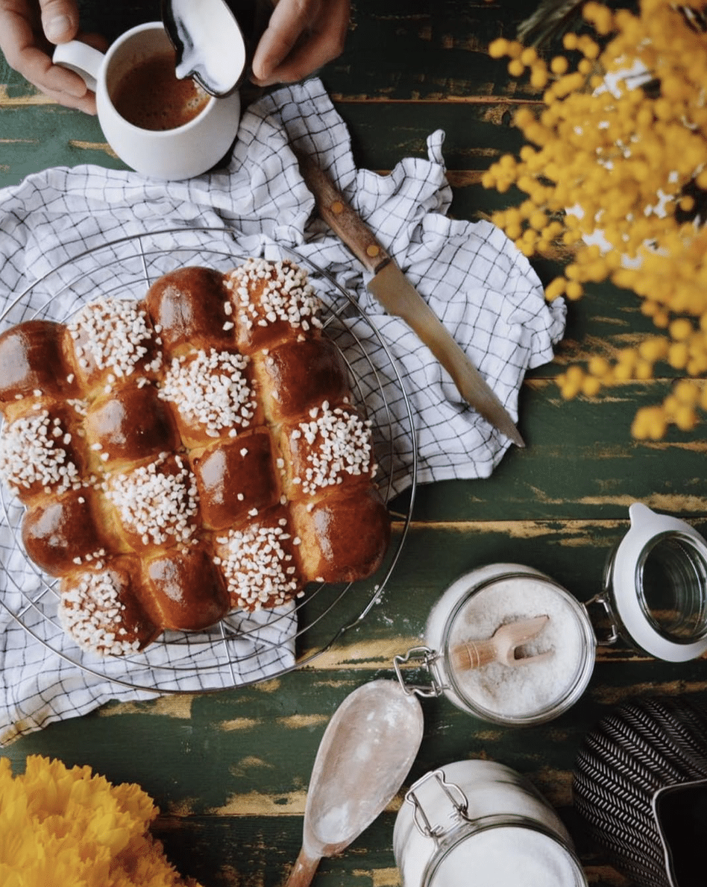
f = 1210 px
Distance, the white espresso cup at (x=148, y=141) to the wooden scoop at (x=501, y=645)?
Answer: 0.382 m
Could you estimate how far the white espresso cup is from the camera?
Answer: 0.750 m
What's the 3D distance the knife at (x=406, y=298) to the wooden knife handle at (x=342, y=216)?
Answer: 0.069 m
What's the distance to the white sugar in jar at (x=503, y=678) from the camera position?
Answer: 0.766 m
Distance, pixel (x=245, y=233) to the white sugar in jar at (x=503, y=678)?
Answer: 0.346 m
what is distance of the knife to the camera
Answer: 0.810 m
In this picture, how far from the camera is the wooden knife handle at (x=342, y=216)?
Answer: 0.811 m
